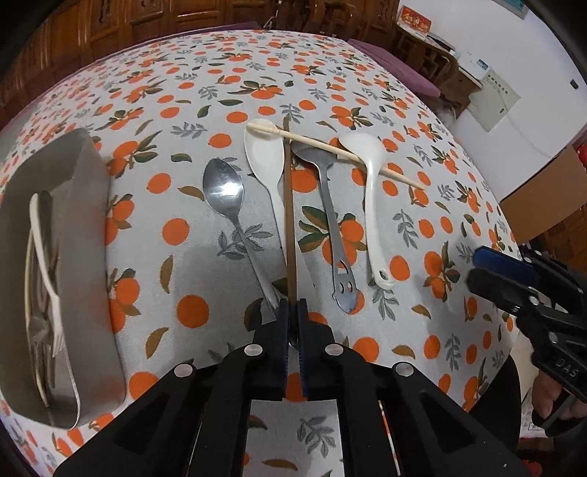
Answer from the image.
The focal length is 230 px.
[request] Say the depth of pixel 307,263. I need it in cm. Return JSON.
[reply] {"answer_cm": 15.5}
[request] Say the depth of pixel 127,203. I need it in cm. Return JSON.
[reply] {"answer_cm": 14.2}
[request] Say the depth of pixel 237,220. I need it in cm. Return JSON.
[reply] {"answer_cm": 15.6}
